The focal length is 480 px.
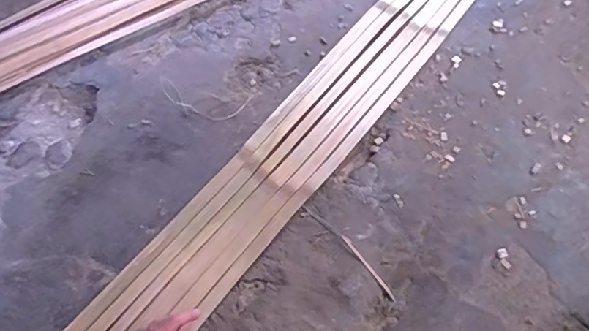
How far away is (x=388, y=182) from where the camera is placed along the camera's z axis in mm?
764

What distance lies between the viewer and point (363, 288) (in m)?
0.669

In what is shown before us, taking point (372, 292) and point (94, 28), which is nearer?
point (372, 292)

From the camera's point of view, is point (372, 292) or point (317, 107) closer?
point (372, 292)

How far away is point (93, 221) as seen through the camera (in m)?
0.698

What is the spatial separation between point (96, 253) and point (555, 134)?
75.3 cm

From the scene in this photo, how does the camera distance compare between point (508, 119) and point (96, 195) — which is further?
point (508, 119)

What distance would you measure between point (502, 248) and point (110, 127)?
639 mm

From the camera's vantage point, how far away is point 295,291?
2.175 ft

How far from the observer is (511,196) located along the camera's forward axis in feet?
2.480

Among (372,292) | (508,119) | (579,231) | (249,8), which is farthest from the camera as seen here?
(249,8)

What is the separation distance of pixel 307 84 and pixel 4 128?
1.717 feet

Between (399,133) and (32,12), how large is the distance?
717mm

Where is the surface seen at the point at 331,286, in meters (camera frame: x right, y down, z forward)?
(0.052, 0.173, 0.672)

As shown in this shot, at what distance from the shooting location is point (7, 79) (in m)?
0.808

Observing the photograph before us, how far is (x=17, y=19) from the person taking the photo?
893mm

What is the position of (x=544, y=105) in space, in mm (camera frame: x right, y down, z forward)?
(421, -99, 850)

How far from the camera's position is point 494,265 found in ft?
2.290

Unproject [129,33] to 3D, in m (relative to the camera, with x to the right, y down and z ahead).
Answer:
(-0.307, -0.245, 0.885)

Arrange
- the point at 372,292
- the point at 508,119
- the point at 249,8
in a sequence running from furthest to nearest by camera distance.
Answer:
1. the point at 249,8
2. the point at 508,119
3. the point at 372,292

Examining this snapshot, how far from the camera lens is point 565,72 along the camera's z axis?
891 millimetres

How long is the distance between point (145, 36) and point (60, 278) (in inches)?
18.44

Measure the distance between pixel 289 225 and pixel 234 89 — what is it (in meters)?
0.275
